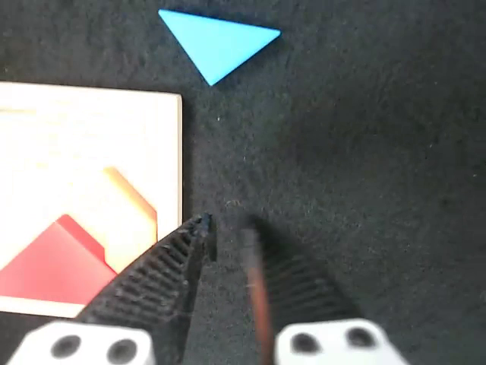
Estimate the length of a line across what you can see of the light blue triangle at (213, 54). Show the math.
Actual size ≈ 2.4 cm
Edge pixels: (208, 83), (220, 20)
Apparent size = √((220 - 208)² + (83 - 20)²) = 64 px
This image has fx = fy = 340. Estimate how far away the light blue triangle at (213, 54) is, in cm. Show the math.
Distance from the camera = focal length · actual size / apparent size = 340 · 2.4 / 64 = 12.8 cm
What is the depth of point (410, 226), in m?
0.165
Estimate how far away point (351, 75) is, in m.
0.145
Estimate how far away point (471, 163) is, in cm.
15.4
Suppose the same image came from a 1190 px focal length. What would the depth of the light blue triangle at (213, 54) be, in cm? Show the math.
Distance from the camera = focal length · actual size / apparent size = 1190 · 2.4 / 64 = 44.6 cm
